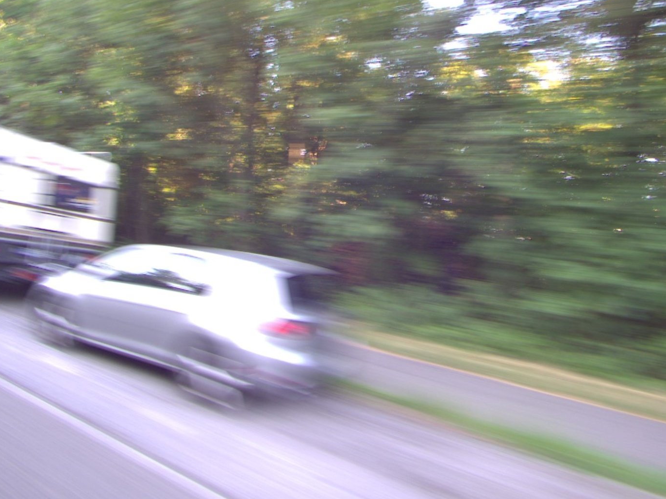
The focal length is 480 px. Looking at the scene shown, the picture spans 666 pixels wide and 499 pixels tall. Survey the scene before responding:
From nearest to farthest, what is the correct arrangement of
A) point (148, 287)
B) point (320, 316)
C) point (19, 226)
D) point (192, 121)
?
point (320, 316), point (148, 287), point (19, 226), point (192, 121)

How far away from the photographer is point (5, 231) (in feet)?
25.7

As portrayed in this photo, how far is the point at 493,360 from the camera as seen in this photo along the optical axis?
7.73 metres

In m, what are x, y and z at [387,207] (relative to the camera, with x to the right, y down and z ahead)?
(1.23, -0.91, 10.71)

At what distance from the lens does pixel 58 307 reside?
5981mm

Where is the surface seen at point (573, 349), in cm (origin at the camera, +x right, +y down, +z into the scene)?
(445, 178, 873)

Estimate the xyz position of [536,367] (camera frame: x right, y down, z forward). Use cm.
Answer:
(329, 183, 763)

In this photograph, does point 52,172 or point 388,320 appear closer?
point 52,172

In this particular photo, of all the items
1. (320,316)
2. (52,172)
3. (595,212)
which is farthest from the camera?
(52,172)

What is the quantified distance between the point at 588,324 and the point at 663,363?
1.16 metres

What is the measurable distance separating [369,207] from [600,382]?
557cm

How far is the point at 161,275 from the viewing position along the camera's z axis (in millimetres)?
5295

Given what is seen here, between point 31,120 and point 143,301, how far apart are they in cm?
1467

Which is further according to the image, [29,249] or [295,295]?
[29,249]

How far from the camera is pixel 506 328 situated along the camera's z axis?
9.03 meters

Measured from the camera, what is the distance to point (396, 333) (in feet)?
30.2

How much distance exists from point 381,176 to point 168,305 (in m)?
6.81

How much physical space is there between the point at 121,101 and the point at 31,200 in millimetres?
4345

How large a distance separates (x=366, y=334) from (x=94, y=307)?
4.57 m

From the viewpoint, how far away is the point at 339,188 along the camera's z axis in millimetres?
10223

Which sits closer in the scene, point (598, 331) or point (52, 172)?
point (598, 331)

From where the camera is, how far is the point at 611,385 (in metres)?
7.06

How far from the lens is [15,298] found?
8.87 metres
